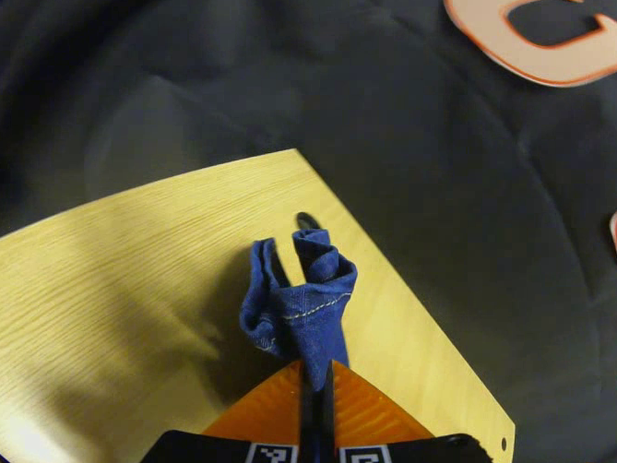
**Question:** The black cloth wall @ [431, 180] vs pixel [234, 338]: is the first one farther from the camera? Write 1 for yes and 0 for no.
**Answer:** 1

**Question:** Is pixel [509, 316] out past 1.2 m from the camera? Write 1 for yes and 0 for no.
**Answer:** 0

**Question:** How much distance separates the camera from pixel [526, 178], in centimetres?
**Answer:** The depth is 34.8 cm.

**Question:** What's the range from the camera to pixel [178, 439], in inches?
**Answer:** Estimated at 2.3 in.

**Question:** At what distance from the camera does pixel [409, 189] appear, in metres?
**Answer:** It's 0.448 m away.

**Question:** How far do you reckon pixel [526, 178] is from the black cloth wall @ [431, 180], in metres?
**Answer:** About 0.154 m, straight-line.

